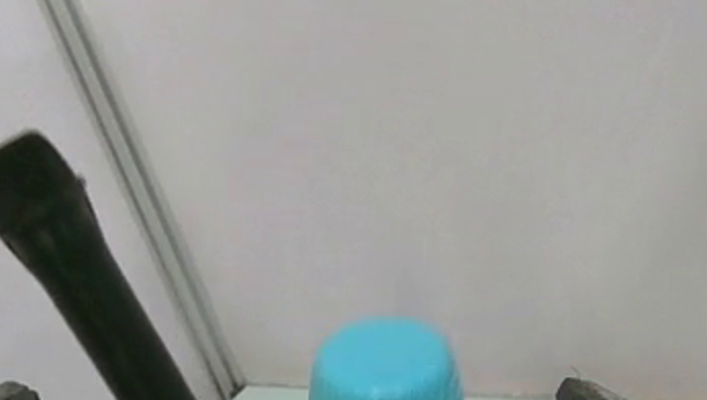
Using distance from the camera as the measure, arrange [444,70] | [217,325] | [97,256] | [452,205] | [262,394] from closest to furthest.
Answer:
[97,256] → [444,70] → [452,205] → [262,394] → [217,325]

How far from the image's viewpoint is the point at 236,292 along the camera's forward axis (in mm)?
1031

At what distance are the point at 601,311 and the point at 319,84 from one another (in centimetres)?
33.0

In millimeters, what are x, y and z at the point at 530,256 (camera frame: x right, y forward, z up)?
(158, 803, -52)

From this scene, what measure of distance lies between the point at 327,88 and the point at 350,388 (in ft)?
2.100

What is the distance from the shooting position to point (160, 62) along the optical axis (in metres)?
0.933

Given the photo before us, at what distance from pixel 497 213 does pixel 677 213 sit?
15.4 cm

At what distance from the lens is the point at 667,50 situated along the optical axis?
67.1 centimetres

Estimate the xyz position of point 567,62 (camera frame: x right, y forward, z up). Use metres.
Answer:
(0.165, 0.714, 0.105)

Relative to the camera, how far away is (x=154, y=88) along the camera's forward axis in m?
0.953

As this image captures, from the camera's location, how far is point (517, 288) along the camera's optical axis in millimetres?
825

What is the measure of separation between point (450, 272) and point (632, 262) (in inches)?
6.94

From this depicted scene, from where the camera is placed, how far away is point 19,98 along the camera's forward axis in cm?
90.4

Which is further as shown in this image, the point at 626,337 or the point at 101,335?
the point at 626,337

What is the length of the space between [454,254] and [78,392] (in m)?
0.435

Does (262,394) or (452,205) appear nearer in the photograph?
(452,205)

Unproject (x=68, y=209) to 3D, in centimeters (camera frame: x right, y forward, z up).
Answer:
(-13.1, 39.9, -0.5)

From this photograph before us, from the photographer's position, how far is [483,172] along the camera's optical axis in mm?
792

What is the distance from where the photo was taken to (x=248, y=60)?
872 millimetres

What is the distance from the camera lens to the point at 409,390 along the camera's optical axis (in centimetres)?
21.4

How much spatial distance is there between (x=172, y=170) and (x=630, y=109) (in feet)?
1.675

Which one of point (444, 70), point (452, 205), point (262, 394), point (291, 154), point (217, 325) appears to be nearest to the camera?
point (444, 70)

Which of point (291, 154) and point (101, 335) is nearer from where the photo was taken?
point (101, 335)
